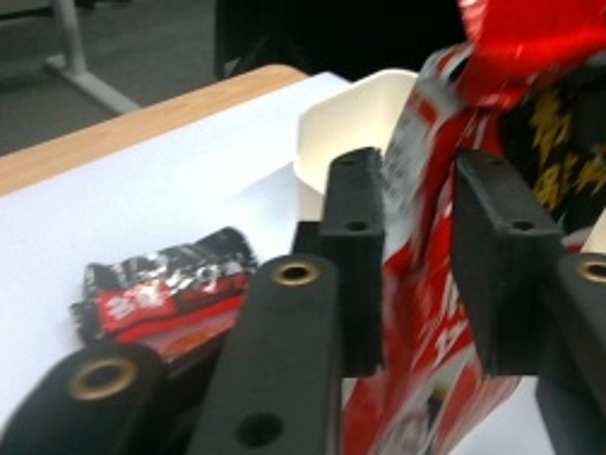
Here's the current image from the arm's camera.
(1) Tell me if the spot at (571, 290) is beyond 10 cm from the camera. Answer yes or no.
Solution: No
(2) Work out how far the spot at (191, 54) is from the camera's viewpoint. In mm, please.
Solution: 2079 mm
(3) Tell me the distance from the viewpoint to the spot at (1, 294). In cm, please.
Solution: 35.3 cm
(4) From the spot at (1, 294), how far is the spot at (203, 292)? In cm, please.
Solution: 12.1 cm
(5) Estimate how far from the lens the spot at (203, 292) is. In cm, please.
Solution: 35.1 cm
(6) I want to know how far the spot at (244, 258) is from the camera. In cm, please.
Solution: 37.2 cm
